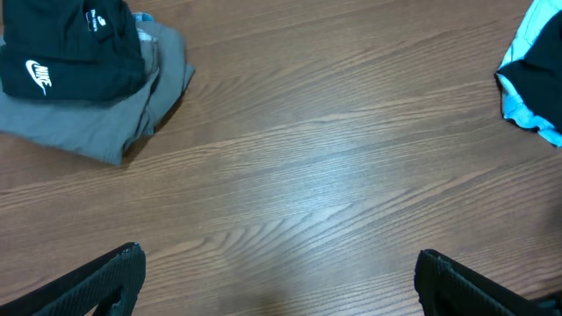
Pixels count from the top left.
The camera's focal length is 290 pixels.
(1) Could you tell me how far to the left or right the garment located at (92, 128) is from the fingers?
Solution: 0.29 m to the left
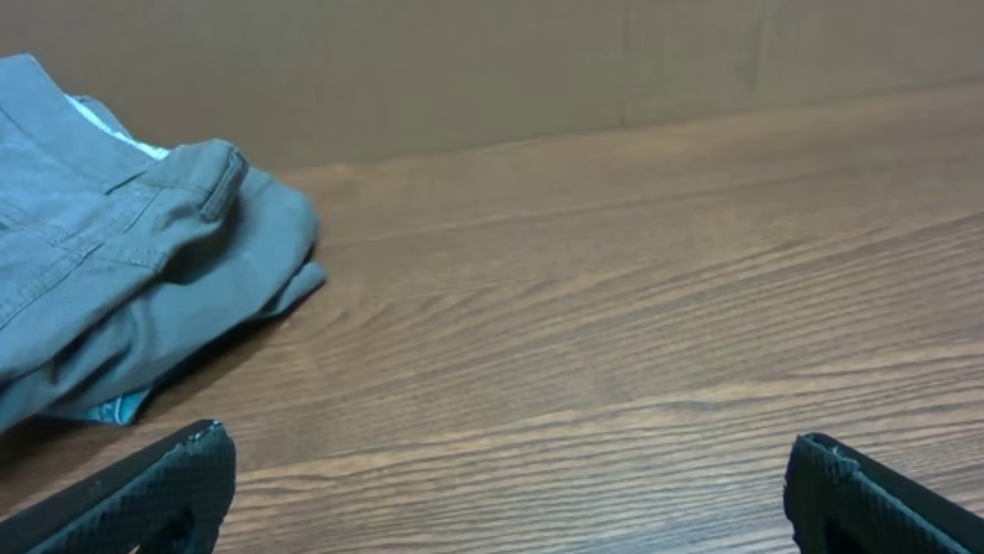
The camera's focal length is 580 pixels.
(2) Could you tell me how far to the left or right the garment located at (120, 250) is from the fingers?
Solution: 0.21 m to the left
